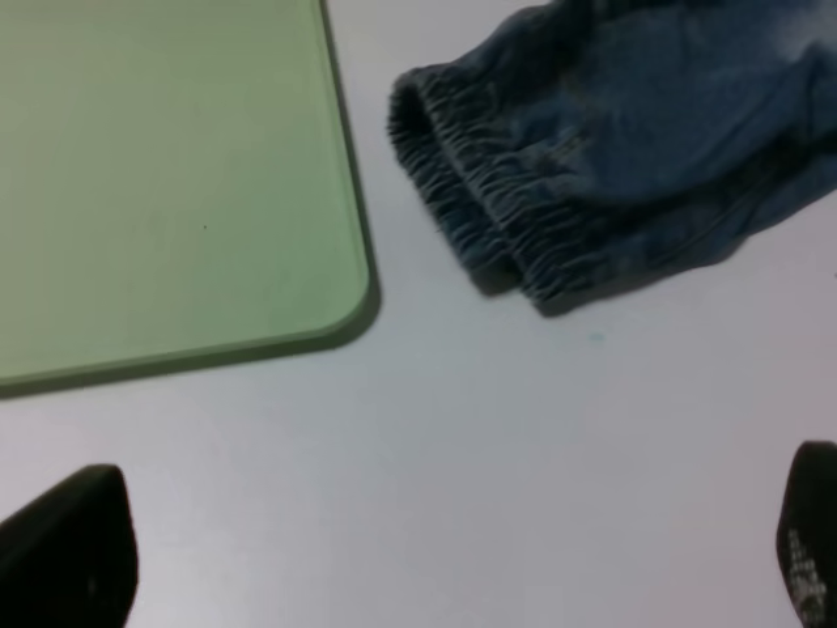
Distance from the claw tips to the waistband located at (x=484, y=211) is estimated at 19.1 centimetres.
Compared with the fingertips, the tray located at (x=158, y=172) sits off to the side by 11.5 centimetres to the left.
